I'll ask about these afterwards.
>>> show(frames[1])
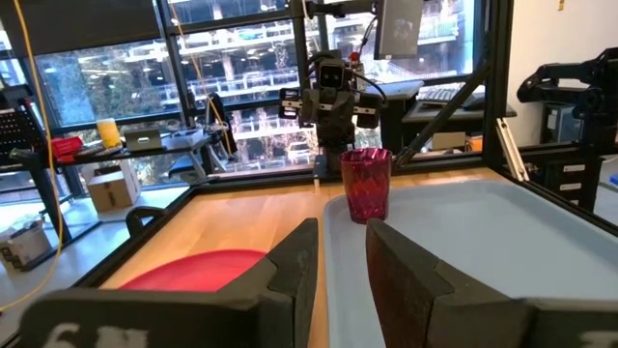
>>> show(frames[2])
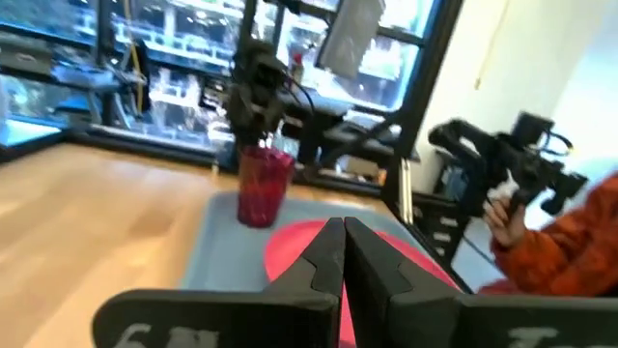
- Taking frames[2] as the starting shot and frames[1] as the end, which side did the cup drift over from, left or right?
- left
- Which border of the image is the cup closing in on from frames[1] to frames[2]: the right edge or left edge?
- left edge
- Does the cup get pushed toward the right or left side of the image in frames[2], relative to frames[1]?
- left
